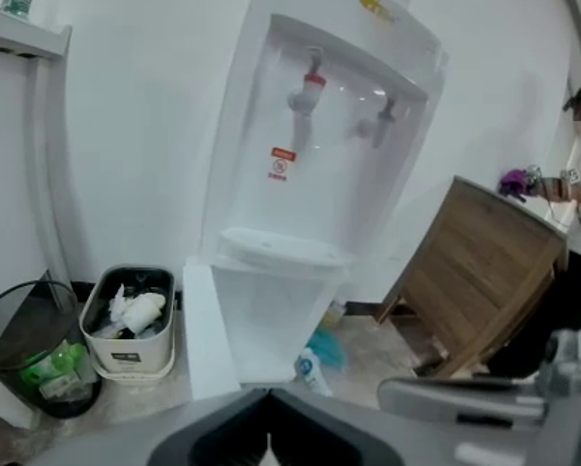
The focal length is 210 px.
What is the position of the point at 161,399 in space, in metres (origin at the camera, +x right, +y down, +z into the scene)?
(-0.314, 0.397, 0.354)

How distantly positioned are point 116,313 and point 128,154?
0.379 m

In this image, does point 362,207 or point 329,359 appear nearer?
point 362,207

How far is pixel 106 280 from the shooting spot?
0.422 metres

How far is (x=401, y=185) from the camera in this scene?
0.334m

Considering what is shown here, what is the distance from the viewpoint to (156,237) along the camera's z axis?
20.16 inches

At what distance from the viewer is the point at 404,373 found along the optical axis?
2.245ft

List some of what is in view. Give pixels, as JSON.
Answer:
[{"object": "open white cabinet", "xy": [272, 334]}]

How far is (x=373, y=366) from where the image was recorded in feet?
2.217

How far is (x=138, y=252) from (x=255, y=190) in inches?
17.31

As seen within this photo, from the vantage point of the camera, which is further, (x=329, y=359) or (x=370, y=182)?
(x=329, y=359)

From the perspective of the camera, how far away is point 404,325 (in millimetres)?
957

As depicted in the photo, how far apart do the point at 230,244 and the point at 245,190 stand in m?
0.079

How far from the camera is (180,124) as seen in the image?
0.429 m

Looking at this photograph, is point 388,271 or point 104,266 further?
point 388,271

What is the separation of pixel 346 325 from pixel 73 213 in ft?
3.383

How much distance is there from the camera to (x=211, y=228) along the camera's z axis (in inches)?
11.20

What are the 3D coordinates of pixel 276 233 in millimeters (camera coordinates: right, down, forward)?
(-22, 0, 344)
